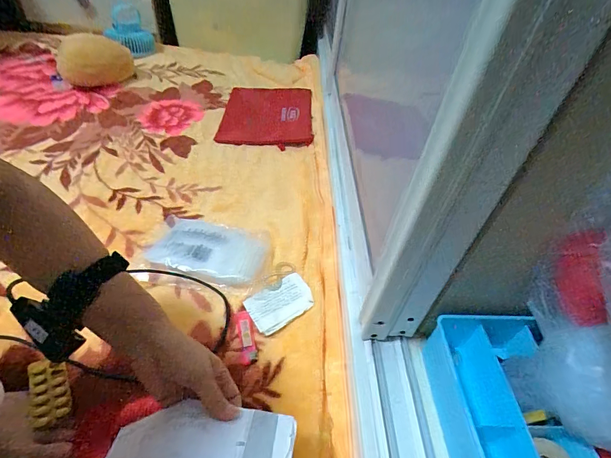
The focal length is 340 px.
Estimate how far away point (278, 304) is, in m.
0.540
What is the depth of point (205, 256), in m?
0.611
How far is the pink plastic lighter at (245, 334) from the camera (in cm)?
49.2
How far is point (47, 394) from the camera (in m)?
0.425
